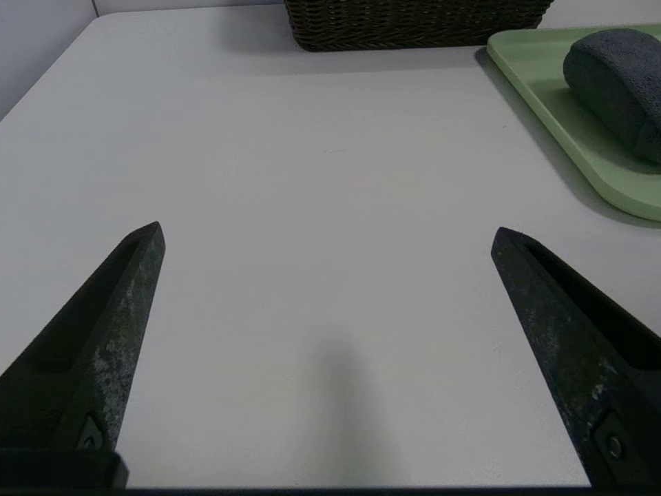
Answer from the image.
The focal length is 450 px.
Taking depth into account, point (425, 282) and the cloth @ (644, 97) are 7 in apart.
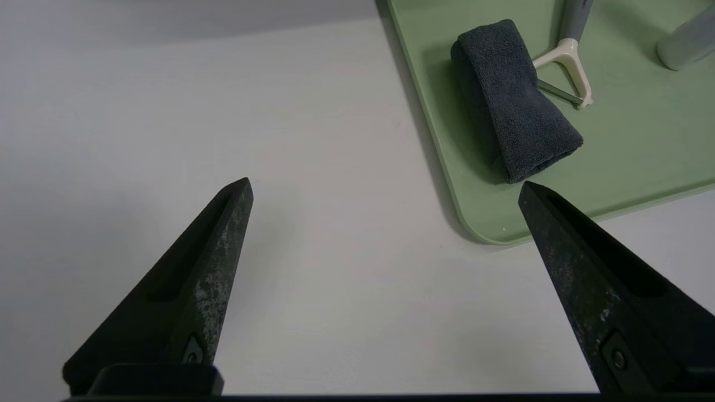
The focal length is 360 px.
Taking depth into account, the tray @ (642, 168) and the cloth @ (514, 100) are 6 in apart.
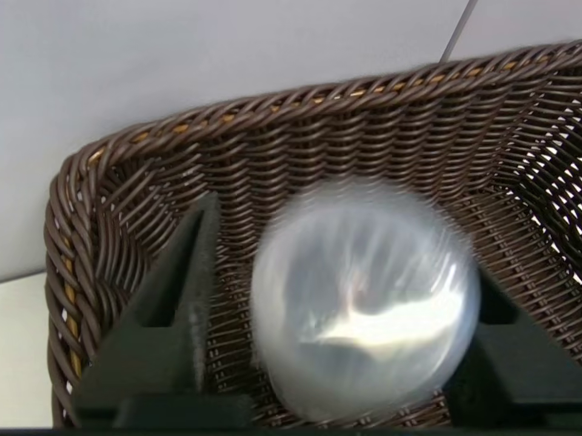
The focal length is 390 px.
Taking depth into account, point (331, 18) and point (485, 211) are 7 in apart.
